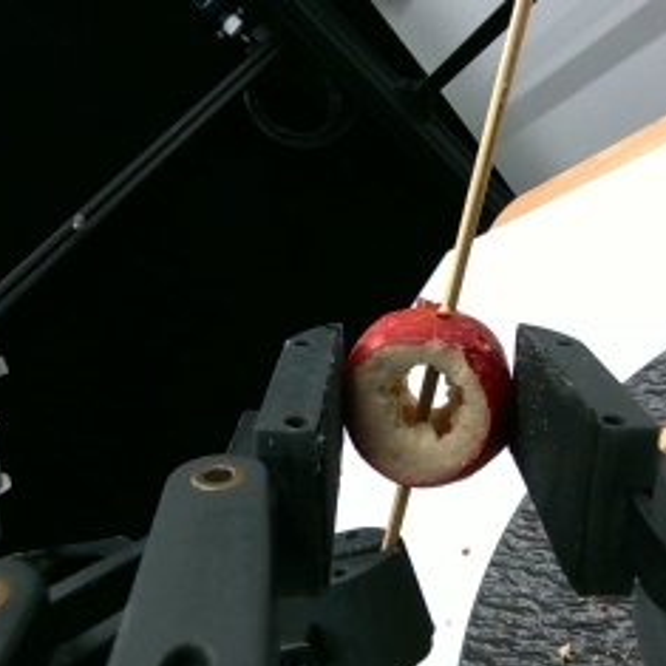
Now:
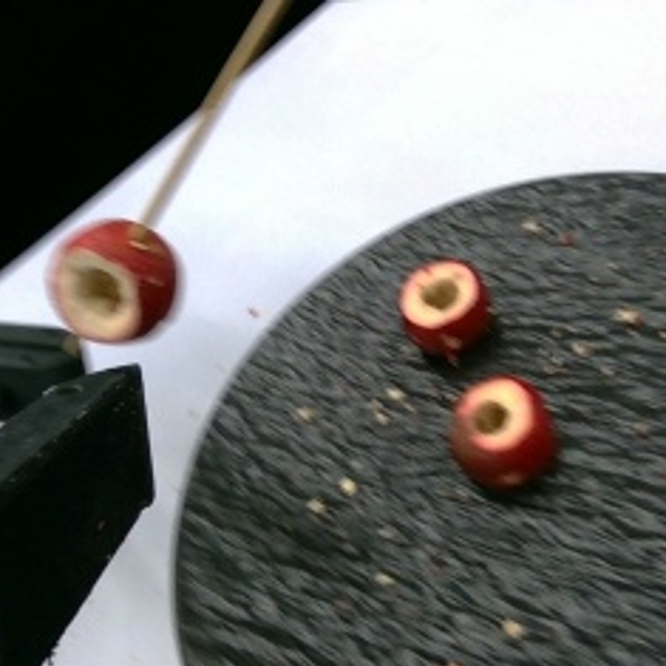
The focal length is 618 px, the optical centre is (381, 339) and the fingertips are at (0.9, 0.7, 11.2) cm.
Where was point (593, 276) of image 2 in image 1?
out of view
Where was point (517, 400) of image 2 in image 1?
out of view
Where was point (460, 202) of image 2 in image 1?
[649, 366]
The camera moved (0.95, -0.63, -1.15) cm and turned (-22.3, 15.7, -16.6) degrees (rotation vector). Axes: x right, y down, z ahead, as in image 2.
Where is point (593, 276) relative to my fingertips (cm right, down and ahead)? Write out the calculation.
Same point in image 1: out of view, so can't triangulate
Depth ≈ 19.9 cm
Right of the camera = (x − centre x) × depth ÷ focal length = (593 − 381) × 19.9 ÷ 618 = 6.8 cm
Down from the camera = (y − centre y) × depth ÷ focal length = (276 − 339) × 19.9 ÷ 618 = -2.0 cm
From the fingertips = (right, down, depth) − fingertips = (6.8, -2.0, 19.9) − (0.9, 0.7, 11.2) = (5.9, -2.7, 8.7) cm
Between the fingers? no
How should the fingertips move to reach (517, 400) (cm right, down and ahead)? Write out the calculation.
Same point in image 1: out of view, so can't triangulate
Depth ≈ 16.4 cm
Right of the camera = (x − centre x) × depth ÷ focal length = (517 − 381) × 16.4 ÷ 618 = 3.6 cm
Down from the camera = (y − centre y) × depth ÷ focal length = (400 − 339) × 16.4 ÷ 618 = 1.6 cm
From the fingertips = (right, down, depth) − fingertips = (3.6, 1.6, 16.4) − (0.9, 0.7, 11.2) = (2.7, 0.9, 5.2) cm
Between the fingers? no
